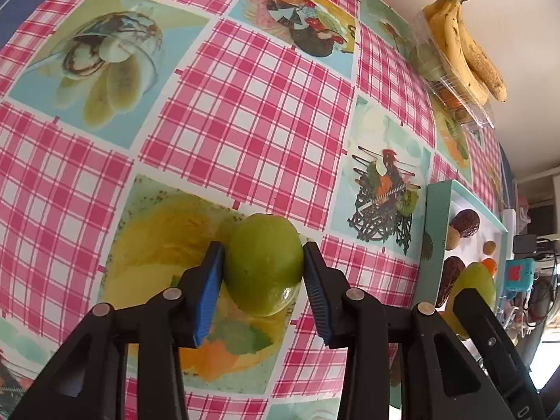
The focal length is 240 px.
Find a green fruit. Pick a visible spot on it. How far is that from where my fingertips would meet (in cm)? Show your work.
Where the fingertips would meet: at (259, 247), depth ≈ 13.1 cm
Green fruit: at (263, 250), depth ≈ 10.4 cm
Forward = object depth − fingertip depth = 10.4 − 13.1 = -2.7 cm
Right of the fingertips ≈ 0.2 cm
Down from the fingertips ≈ -0.6 cm
Straight-line distance = √(forward² + right² + down²) = √((-2.7)² + 0.2² + (-0.6)²) = 2.8 cm
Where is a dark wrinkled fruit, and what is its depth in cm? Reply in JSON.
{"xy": [466, 222], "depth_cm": 18.9}
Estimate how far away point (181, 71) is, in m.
0.14
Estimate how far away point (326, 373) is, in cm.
13.6
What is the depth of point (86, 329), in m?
0.05
